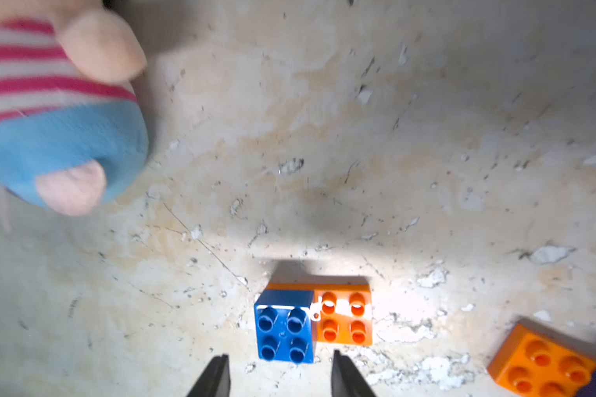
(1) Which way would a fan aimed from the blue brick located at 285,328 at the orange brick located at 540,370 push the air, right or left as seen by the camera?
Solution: Right.
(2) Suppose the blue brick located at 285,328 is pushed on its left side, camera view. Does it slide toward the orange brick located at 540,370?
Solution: Yes.
